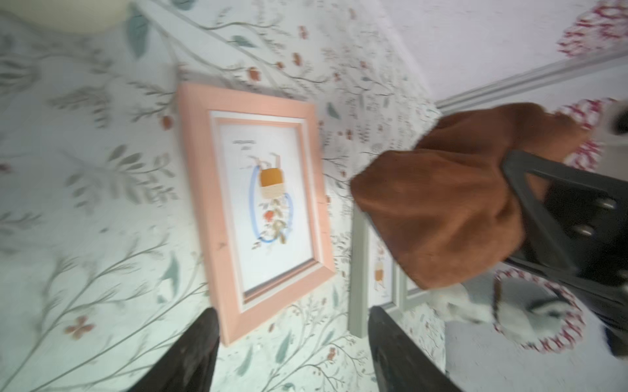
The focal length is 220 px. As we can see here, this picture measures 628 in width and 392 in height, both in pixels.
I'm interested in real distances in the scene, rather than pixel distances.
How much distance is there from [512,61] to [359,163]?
534 mm

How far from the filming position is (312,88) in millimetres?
257

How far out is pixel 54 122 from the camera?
4.77 inches

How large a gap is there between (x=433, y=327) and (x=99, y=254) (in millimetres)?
633

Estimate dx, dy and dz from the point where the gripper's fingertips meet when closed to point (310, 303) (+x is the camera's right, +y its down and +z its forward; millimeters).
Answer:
(12, 62, 145)

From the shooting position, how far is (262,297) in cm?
20.0

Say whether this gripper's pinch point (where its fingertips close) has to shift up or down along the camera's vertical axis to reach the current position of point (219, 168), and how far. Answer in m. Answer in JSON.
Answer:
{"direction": "up", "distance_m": 0.070}

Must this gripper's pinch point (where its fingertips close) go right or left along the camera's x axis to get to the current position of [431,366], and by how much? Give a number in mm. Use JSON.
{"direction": "right", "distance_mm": 36}

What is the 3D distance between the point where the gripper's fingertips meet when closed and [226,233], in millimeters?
105

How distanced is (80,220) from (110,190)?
21 mm

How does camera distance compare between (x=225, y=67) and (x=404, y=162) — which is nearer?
(x=404, y=162)

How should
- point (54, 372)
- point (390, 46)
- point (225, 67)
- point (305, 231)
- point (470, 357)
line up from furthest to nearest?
point (470, 357)
point (390, 46)
point (305, 231)
point (225, 67)
point (54, 372)

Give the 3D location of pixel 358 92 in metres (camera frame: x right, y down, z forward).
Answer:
(0.087, -0.140, 0.322)

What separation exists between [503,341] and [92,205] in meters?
0.82

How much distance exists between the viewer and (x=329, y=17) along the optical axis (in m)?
0.28

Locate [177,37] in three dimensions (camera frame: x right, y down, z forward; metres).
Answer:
(-0.090, -0.110, 0.164)

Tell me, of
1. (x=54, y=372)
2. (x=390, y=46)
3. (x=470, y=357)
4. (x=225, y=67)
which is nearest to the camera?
(x=54, y=372)

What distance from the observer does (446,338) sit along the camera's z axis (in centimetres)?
62.6

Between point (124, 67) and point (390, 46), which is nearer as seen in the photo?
point (124, 67)

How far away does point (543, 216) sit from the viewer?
5.37 inches

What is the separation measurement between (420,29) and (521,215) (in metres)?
0.48

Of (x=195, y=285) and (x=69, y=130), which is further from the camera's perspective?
(x=195, y=285)

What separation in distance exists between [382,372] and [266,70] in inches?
8.99

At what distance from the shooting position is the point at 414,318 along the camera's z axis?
44.3 cm

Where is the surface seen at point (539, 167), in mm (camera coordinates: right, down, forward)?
(151, -16, 138)

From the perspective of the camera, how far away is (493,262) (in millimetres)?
148

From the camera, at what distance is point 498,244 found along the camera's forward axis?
141mm
